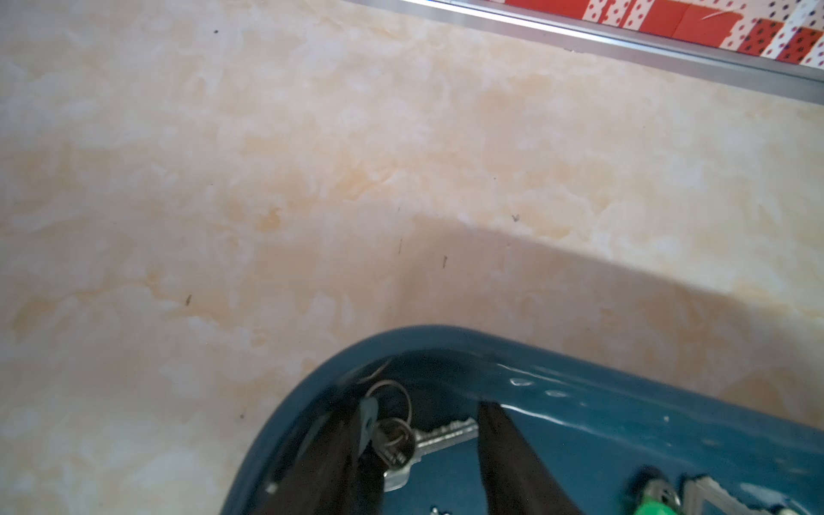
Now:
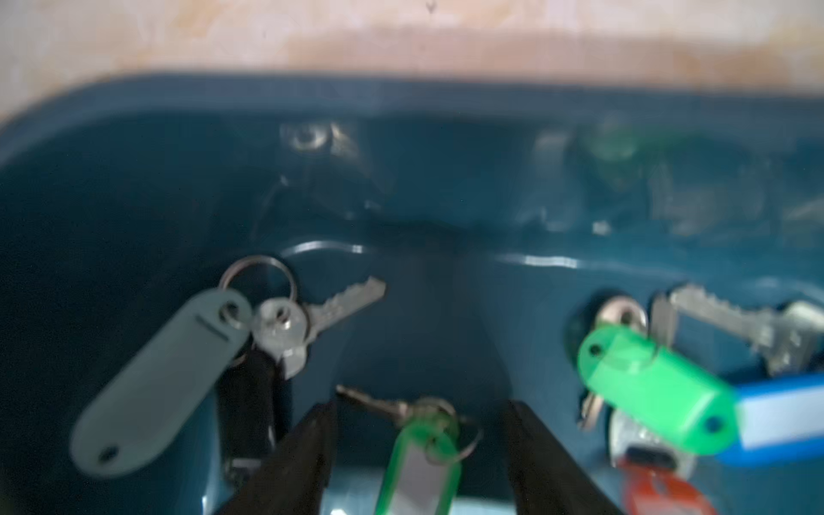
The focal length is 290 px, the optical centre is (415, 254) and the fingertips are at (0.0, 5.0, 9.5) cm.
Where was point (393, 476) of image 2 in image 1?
out of view
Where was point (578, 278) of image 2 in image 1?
[625, 452]
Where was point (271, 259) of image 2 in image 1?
[400, 385]
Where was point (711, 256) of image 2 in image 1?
[724, 461]
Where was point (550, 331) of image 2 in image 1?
[606, 496]
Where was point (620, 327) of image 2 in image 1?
[661, 505]
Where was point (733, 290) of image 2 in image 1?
[740, 490]
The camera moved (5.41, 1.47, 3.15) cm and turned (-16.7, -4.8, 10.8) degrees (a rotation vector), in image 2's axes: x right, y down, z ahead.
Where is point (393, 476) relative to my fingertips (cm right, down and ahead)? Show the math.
Match in image 1: out of view, so can't triangulate
Depth by eye ≈ 8.6 cm
Right of the camera ≈ -0.7 cm
Down from the camera ≈ 6.2 cm
From the fingertips = (right, down, depth) - fingertips = (-0.7, 6.2, 8.6) - (0.0, 5.0, 9.5) = (-0.7, 1.2, -0.9) cm
Would closing now pinch that exact spot? yes
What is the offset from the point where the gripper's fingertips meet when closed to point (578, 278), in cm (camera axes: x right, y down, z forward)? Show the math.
Match in image 1: (625, 452)
Lens distortion: small
With the camera's turn undone = (625, 452) rotated by (16.7, 4.8, -10.8) degrees = (660, 315)
Shift in x = 660 - 578 = 82 px
Pixels from centre = 660 - 415 = 245 px
Depth = (focal length · move right - pixels from centre · move ahead) / shift = (290 · 5.41 - 245 · 3.15) / 82 = (1568.9 - 771.75) / 82 = 797.15 / 82 = 9.7 cm
Right of the camera = (x - centre x) · depth / focal length = (578 - 415) · 9.7 / 290 = 5.5 cm
Down from the camera = (y - centre y) · depth / focal length = (278 - 254) · 9.7 / 290 = 0.8 cm
From the fingertips = (right, down, depth) - fingertips = (5.5, 0.8, 9.7) - (0.0, 5.0, 9.5) = (5.5, -4.2, 0.2) cm
Would closing now pinch that exact spot? no
